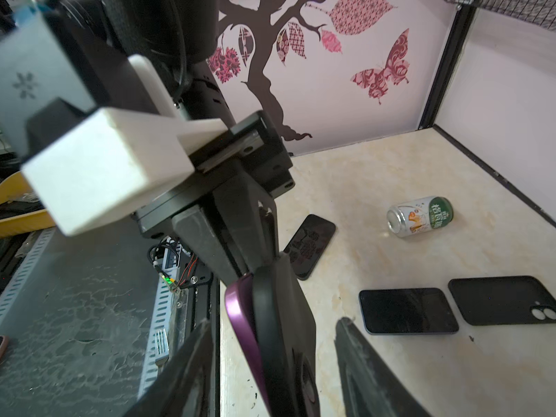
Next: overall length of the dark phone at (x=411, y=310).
0.146 meters

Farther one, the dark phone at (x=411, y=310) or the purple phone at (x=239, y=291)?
the dark phone

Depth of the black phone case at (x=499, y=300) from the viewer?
0.401 meters

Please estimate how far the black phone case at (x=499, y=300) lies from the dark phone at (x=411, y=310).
0.151 meters

